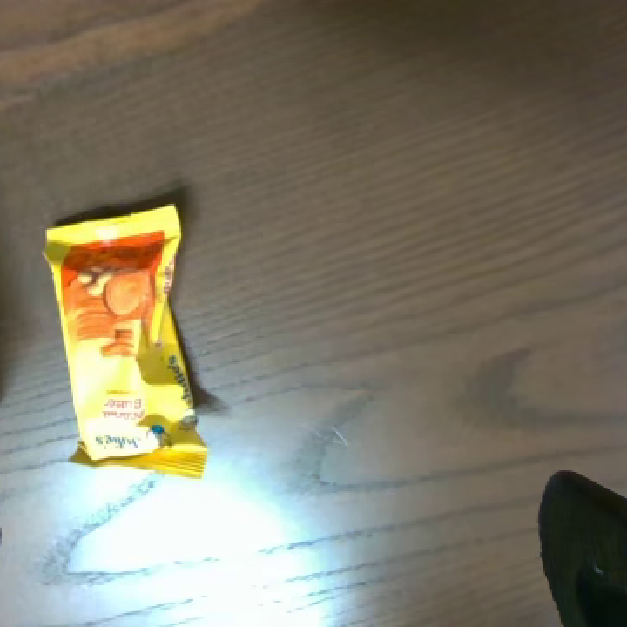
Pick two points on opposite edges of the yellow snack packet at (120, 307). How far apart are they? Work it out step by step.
True span ≈ 11.1 cm
Edges: (110, 220), (140, 467)
Apparent span = √((140 − 110)² + (467 − 220)²) = 249 px
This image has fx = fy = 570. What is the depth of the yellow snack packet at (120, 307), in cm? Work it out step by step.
Depth = focal length × true span / apparent span = 570 × 11.1 / 249 = 25.4 cm
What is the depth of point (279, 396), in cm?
27.5
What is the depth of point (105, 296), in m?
0.241
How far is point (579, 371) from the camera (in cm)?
26.8
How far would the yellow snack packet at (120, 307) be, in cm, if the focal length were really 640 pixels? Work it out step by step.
Depth = focal length × true span / apparent span = 640 × 11.1 / 249 = 28.5 cm
